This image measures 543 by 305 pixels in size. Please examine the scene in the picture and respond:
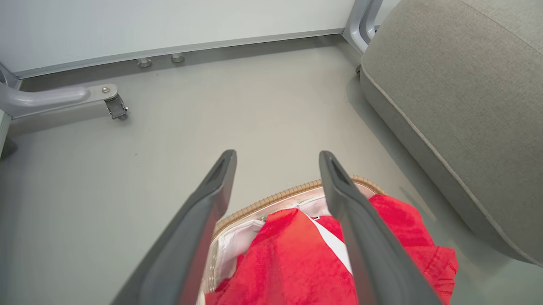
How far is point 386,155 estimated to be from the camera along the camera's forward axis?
22.59 inches

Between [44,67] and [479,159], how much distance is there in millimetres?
1022

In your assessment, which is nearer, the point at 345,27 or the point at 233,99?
the point at 233,99

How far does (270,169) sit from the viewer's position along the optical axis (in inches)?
20.44

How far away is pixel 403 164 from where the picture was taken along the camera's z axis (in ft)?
1.85

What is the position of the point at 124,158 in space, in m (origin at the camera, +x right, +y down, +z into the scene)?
(-0.358, -0.008, 0.494)

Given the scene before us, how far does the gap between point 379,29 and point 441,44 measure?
0.17m

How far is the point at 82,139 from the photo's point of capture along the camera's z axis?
0.51 metres

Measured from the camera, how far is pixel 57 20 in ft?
1.43

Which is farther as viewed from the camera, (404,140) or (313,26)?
(313,26)

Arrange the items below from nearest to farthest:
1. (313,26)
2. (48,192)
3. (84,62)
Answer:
(48,192) < (84,62) < (313,26)

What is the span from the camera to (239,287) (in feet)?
0.82

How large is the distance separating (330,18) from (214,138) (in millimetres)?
578

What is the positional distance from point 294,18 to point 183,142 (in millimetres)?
524

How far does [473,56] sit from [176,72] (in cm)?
74.2

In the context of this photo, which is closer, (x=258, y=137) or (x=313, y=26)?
(x=258, y=137)

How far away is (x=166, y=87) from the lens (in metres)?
0.63

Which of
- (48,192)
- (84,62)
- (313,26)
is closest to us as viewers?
(48,192)

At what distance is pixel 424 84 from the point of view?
419 millimetres

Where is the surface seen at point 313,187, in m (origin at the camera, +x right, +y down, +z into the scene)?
(0.066, 0.041, 0.330)

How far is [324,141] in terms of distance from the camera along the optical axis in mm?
579

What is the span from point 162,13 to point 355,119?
60.3cm

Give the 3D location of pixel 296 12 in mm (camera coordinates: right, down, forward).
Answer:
(77, -472, 635)
